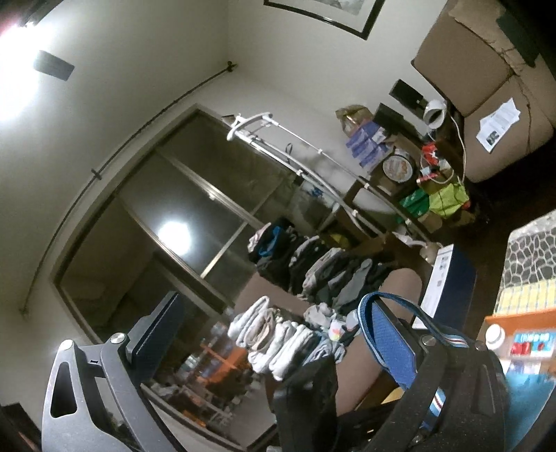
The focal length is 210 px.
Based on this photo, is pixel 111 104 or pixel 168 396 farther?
pixel 168 396

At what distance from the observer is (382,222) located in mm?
1521

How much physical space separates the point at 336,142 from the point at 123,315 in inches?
136.25

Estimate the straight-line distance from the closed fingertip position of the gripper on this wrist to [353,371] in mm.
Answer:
750

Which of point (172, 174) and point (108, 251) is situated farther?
point (108, 251)

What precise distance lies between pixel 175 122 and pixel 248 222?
1.261m

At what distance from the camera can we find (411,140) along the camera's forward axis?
1337mm

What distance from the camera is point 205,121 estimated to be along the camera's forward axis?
1.844 metres

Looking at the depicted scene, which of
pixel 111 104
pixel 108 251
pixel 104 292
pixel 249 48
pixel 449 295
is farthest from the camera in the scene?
pixel 104 292

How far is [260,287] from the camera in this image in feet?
4.216

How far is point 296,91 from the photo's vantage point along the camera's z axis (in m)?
1.817

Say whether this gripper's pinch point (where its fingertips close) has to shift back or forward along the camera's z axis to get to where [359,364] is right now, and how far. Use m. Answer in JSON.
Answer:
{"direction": "forward", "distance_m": 0.502}

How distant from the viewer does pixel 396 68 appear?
3.413 ft

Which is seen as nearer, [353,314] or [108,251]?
[353,314]

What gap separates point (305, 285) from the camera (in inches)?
37.51

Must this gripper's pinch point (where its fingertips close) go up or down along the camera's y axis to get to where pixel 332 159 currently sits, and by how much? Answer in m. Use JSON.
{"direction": "up", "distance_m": 0.436}

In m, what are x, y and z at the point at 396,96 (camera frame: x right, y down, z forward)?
(0.912, -0.996, 1.158)

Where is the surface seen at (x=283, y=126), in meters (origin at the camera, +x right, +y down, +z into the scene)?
(0.093, -0.937, 1.759)

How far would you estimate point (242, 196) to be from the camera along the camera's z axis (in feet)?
5.496

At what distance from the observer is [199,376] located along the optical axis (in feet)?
7.013

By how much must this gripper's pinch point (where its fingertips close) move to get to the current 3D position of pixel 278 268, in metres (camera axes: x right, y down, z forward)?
(0.026, 0.152, 0.923)

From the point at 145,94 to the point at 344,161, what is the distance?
193.0 cm

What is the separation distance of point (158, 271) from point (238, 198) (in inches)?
62.25

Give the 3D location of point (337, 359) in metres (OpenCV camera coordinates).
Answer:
(0.259, 0.517, 0.717)

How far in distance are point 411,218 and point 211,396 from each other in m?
2.944

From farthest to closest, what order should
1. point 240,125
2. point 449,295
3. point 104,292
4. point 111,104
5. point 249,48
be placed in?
point 104,292
point 249,48
point 111,104
point 240,125
point 449,295

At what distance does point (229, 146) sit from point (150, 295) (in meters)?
2.045
